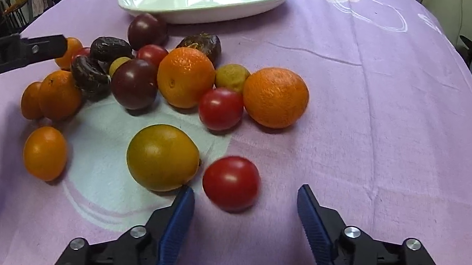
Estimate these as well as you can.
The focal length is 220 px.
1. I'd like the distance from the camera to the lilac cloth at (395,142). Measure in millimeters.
~151mm
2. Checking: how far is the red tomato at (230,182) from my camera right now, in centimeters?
~10.6cm
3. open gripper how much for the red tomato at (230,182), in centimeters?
~2.9cm
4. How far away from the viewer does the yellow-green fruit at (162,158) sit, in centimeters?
~10.3cm
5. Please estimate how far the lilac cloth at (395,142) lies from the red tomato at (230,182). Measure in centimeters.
~13.8cm
